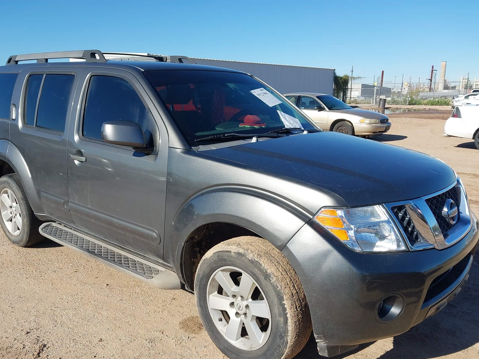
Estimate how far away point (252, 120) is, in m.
3.689
